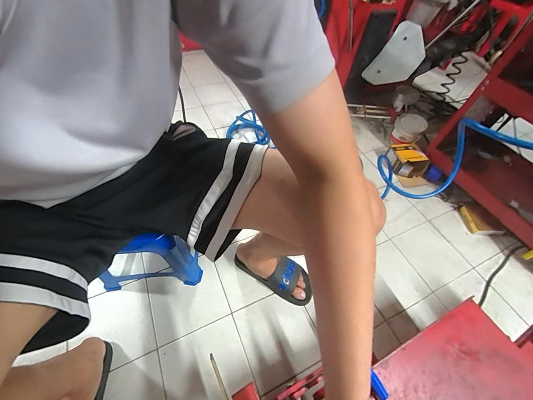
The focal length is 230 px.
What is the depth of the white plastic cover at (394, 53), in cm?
92.0
